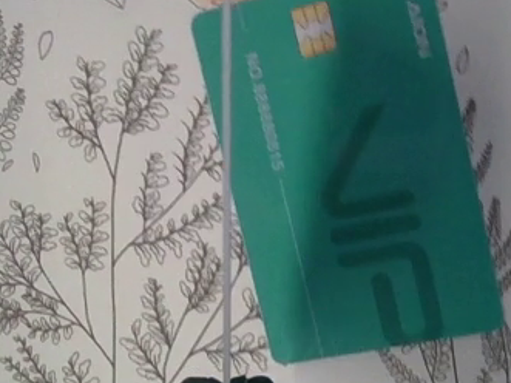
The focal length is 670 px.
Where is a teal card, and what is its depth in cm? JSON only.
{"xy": [357, 203], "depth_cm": 15.1}
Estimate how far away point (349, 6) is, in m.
0.146
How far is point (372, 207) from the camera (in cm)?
15.0
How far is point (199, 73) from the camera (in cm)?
15.6
